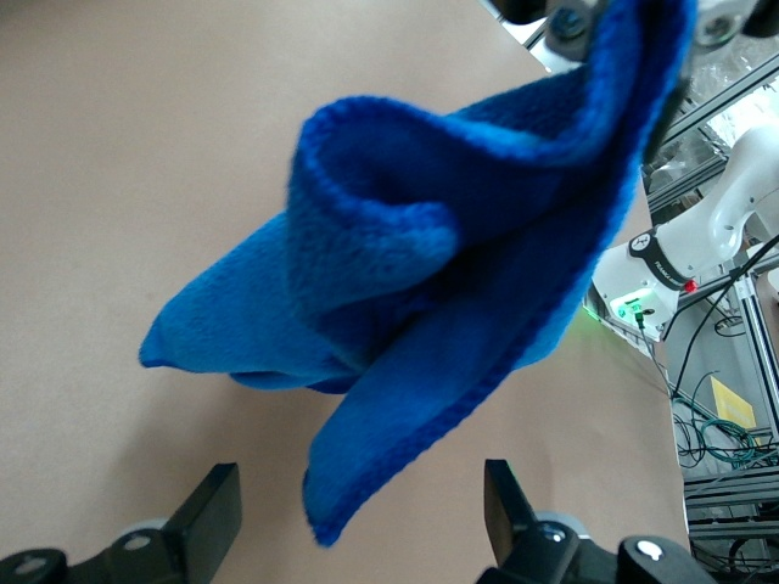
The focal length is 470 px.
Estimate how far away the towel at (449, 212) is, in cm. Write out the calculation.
Actual size ≈ 6.4 cm
Edge pixels: (337, 99), (565, 330)
Size in pixels = √((565 − 337)² + (330 − 99)²) = 325 px
Distance = focal length × actual size ÷ size in pixels = 470 × 6.4 ÷ 325 = 9.3 cm
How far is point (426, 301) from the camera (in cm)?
11.8
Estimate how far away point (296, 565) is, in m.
0.429
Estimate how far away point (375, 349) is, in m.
0.132
